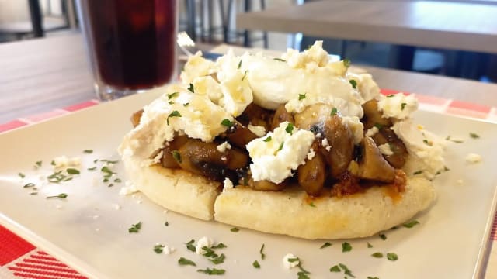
1. Tell me how far into the scene the white cheese crumb at (279, 153) sits, measured from the camera. Measure in centimeters.
Approx. 31.9cm
2. How much does the white cheese crumb at (279, 153) measure along its longest side, in centimeters?
Approx. 3.1cm
3. open gripper how much for the white cheese crumb at (279, 153), in centimeters?
Approx. 2.0cm
4. I'd like the real length of the artisan pizza bread at (280, 204), please. Measure in centimeters.
Approx. 13.0cm
5. What distance separates the artisan pizza bread at (280, 204) from the camera, in centimeters?
Approx. 33.5cm
6. distance camera the sliced mushroom at (210, 160)
Measure in centimeters.
Approx. 34.7cm
